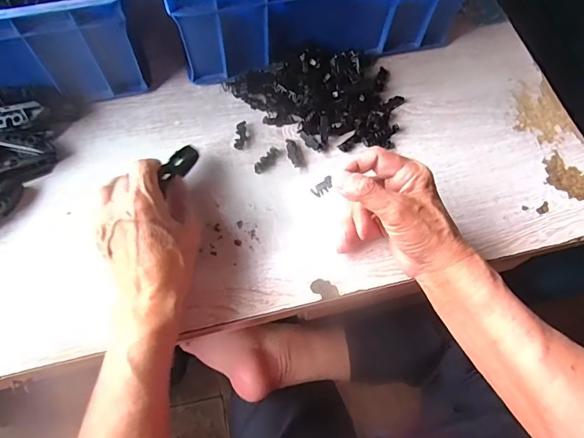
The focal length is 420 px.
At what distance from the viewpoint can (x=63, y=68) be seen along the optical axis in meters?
0.433

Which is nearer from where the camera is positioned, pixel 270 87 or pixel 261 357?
pixel 270 87

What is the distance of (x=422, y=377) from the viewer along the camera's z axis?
1.913 feet

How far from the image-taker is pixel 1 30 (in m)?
0.373

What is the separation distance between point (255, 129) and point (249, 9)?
122 mm

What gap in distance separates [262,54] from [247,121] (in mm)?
78

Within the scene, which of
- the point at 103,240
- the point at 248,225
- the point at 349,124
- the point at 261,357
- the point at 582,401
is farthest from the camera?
the point at 261,357

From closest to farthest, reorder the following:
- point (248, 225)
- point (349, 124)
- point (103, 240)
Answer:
point (103, 240), point (248, 225), point (349, 124)

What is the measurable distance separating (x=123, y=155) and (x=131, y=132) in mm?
30

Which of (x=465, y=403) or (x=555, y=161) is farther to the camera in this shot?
(x=465, y=403)

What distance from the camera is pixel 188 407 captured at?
1056 millimetres

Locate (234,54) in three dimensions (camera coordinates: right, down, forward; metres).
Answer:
(-0.064, -0.186, 0.474)

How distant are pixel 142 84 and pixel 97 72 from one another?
0.163 ft

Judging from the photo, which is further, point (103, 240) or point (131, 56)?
point (131, 56)

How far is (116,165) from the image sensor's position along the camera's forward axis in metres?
0.453

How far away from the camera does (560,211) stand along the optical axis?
440 millimetres

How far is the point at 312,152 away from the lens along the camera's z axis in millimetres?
463

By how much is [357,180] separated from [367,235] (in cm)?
6.4

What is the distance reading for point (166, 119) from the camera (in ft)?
1.580

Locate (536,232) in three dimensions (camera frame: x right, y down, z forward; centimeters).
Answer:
(25.3, 1.4, 42.9)

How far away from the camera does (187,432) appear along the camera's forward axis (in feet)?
3.366

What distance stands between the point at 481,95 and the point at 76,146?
478mm

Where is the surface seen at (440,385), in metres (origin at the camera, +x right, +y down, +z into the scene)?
(0.208, 0.232, 0.579)
